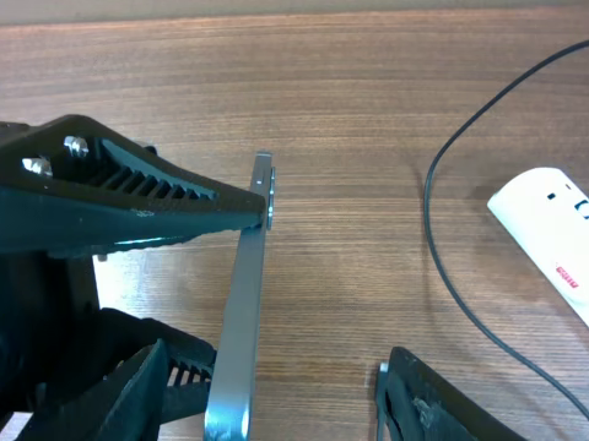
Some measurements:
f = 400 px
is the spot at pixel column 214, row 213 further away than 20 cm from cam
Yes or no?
no

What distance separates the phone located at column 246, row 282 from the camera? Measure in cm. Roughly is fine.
10

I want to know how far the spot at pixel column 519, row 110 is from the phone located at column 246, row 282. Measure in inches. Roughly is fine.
16

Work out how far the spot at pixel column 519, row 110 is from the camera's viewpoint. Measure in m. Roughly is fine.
0.40

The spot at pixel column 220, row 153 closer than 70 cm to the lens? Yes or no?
yes

